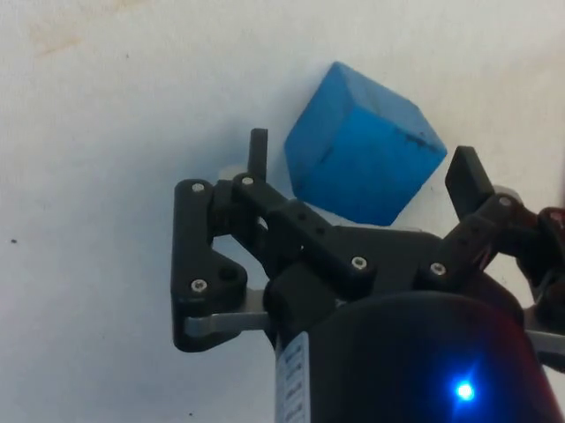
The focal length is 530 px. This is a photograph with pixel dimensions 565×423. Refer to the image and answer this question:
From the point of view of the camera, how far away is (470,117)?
27.6cm

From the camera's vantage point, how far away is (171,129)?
26.3 cm

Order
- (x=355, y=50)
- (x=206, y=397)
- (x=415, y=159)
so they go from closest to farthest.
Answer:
(x=415, y=159)
(x=355, y=50)
(x=206, y=397)

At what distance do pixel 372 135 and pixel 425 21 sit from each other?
71 millimetres

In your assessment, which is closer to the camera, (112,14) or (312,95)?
(112,14)

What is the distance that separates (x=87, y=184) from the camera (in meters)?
0.277

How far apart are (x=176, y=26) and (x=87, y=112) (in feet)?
0.195

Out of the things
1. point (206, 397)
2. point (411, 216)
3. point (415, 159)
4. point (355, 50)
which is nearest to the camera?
point (415, 159)

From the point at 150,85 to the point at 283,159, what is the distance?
0.246 feet

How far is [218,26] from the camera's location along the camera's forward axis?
0.778 ft

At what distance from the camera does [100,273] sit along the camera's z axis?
31.2 centimetres

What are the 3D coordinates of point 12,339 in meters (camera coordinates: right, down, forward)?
(-0.169, 0.074, 0.336)

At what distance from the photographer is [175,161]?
0.274 m

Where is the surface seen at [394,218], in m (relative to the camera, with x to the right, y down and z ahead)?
(0.049, -0.001, 0.239)

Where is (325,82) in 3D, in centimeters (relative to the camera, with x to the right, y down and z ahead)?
(1.9, -6.5, 25.0)

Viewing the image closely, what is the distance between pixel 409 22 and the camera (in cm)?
24.4

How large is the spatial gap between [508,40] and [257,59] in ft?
0.388

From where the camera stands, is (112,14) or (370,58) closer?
(112,14)

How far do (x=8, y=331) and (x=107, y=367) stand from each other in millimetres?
66

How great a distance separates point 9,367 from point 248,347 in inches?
6.10

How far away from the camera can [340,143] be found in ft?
0.700

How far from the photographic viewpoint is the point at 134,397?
1.250ft

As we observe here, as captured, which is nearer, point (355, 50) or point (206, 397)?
point (355, 50)
